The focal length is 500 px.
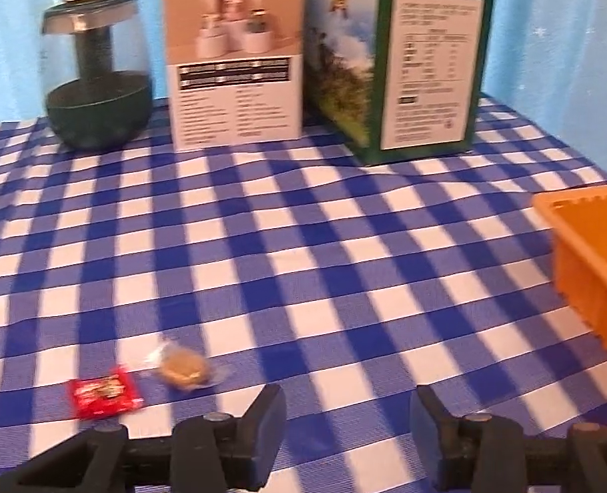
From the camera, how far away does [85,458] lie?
83 mm

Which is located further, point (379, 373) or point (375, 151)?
point (375, 151)

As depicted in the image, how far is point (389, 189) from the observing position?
1.420 feet

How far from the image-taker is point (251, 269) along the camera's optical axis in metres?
0.349

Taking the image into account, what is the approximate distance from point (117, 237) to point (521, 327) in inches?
12.10

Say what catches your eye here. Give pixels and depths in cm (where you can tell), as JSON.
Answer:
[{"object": "clear-wrapped tan biscuit", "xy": [184, 367]}, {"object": "white box", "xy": [235, 59], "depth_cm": 45.7}, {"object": "small red packet", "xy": [105, 393], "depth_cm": 24.9}, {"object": "dark glass jar", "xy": [97, 73]}, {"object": "green box", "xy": [417, 59], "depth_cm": 41.9}]

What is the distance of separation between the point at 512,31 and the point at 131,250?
721mm

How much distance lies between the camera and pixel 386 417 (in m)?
0.255

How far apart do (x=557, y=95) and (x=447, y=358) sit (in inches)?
27.75

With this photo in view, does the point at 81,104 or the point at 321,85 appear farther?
the point at 321,85

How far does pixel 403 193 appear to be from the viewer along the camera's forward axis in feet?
1.403

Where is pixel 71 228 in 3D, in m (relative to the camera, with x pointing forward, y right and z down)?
(0.388, -0.196, -0.017)

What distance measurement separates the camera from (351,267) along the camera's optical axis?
0.352 meters

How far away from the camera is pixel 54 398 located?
25.7 cm

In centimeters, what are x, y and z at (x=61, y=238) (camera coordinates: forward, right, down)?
(37.7, -19.9, -0.9)

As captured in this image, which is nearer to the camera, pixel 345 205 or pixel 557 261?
pixel 557 261

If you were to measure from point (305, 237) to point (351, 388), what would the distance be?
0.140 metres

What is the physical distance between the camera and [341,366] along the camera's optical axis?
0.284 metres
